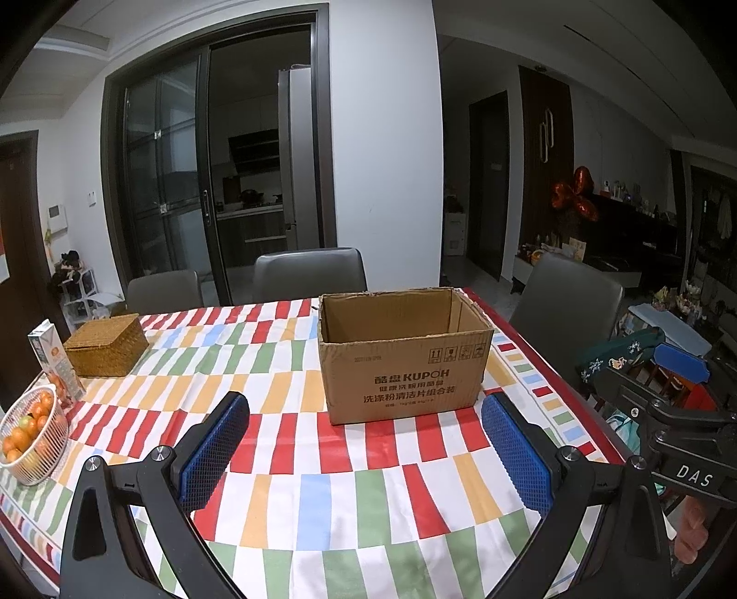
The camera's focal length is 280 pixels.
point <347, 218> depth from viewpoint - 1455 mm
the open brown cardboard box near <406, 363> range from camera - 356 mm
closer one (point <239, 352>, point <359, 283>) - Point <239, 352>
farther object (point <382, 381> | point <489, 105>) - Point <489, 105>
camera-to-point <304, 307> distance - 773 mm
distance camera to point <406, 548> - 231 mm
